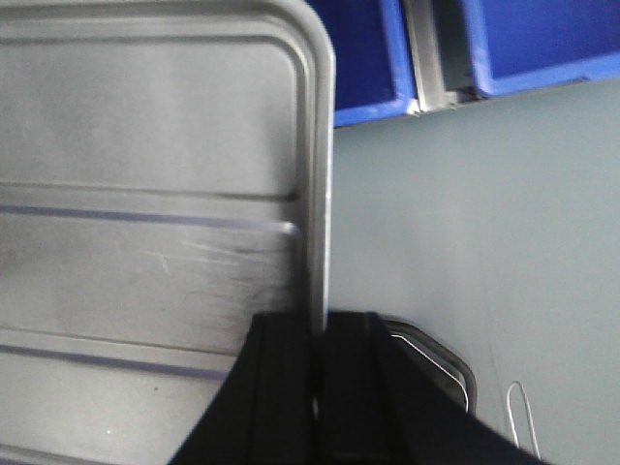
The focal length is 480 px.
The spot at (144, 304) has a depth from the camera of 14.7 cm.
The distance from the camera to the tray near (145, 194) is 13.8 cm.
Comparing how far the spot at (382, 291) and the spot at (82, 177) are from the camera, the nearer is the spot at (82, 177).
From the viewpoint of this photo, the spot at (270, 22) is 11.3 cm away.
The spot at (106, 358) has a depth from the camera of 15.4 cm.
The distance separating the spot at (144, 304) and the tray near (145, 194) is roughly 3.5 cm.
